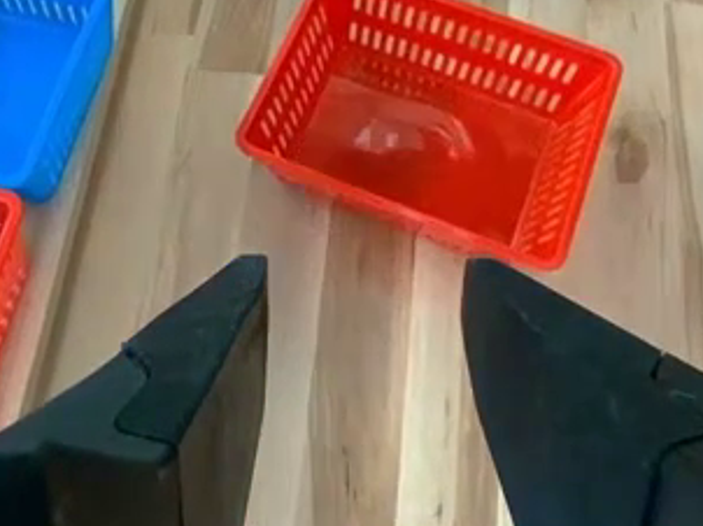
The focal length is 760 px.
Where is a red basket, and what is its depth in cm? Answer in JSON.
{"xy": [431, 108], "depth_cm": 40.7}
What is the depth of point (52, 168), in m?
0.33
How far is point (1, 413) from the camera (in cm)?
30.9
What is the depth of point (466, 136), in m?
0.40
